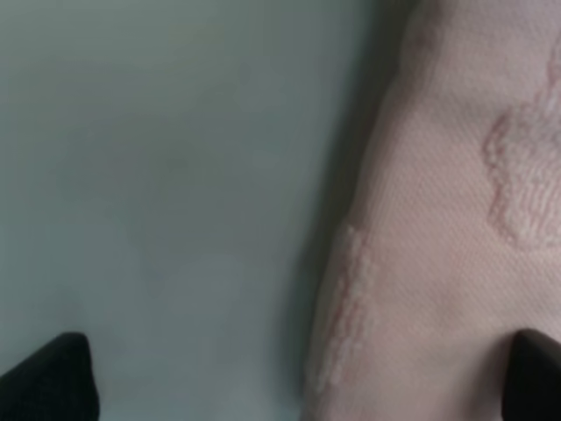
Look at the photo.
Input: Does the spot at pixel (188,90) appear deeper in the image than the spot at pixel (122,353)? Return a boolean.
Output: False
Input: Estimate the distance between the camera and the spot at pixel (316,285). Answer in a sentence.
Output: From the look of it, the spot at pixel (316,285) is 11.6 cm from the camera.
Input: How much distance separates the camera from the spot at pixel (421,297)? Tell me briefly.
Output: The depth of the spot at pixel (421,297) is 10.8 cm.
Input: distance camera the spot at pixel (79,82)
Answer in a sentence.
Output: From the viewpoint of this photo, the spot at pixel (79,82) is 9.7 cm away.
